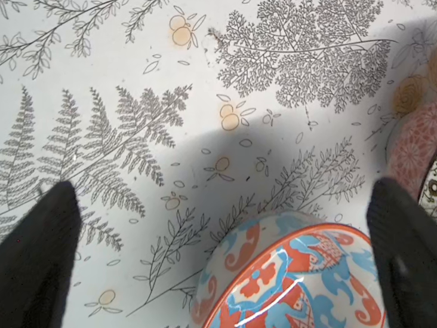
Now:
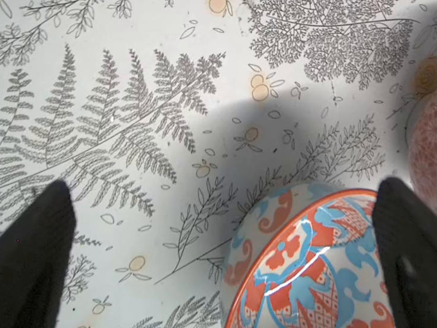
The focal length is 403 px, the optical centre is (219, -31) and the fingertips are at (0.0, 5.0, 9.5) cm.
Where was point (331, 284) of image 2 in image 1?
[307, 310]
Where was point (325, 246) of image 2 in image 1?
[301, 272]
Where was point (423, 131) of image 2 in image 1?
[399, 156]
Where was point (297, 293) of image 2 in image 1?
[273, 320]
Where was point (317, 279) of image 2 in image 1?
[294, 306]
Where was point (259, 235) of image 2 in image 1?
[225, 272]
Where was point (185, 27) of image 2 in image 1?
[148, 61]
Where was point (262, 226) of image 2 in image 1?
[228, 262]
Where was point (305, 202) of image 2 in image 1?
[273, 238]
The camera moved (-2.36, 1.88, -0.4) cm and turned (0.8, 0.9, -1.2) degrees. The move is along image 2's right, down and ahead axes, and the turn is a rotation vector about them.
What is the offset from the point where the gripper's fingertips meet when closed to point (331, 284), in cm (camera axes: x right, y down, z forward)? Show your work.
Same point in image 1: (307, 310)
Lens distortion: small
With the camera's turn undone = (307, 310) rotated by (-0.8, -0.9, 1.2) degrees = (294, 320)
Shift in x = 294 − 331 = -37 px
Pixels from centre = 294 − 219 = 75 px
Depth = (focal length × move right − pixels from centre × move ahead) ÷ shift = (403 × (-2.36) − 75 × (-0.4)) ÷ (-37) = (-951.08 − (-30)) ÷ (-37) = -921.08 ÷ (-37) = 24.9 cm
Right of the camera ≈ 6.9 cm
Down from the camera ≈ 18.2 cm
From the fingertips = (right, down, depth) − fingertips = (6.9, 18.2, 24.9) − (0.0, 5.0, 9.5) = (6.9, 13.2, 15.4) cm
Between the fingers? no
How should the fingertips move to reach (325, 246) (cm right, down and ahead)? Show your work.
Same point in image 1: (301, 272)
Lens distortion: small
With the camera's turn undone = (301, 272) rotated by (-0.8, -0.9, 1.2) degrees = (289, 282)
Shift in x = 289 − 325 = -36 px
Pixels from centre = 289 − 219 = 70 px
Depth = (focal length × move right − pixels from centre × move ahead) ÷ shift = (403 × (-2.36) − 70 × (-0.4)) ÷ (-36) = (-951.08 − (-28)) ÷ (-36) = -923.08 ÷ (-36) = 25.6 cm
Right of the camera ≈ 6.7 cm
Down from the camera ≈ 16.5 cm
From the fingertips = (right, down, depth) − fingertips = (6.7, 16.5, 25.6) − (0.0, 5.0, 9.5) = (6.7, 11.5, 16.1) cm
Between the fingers? no
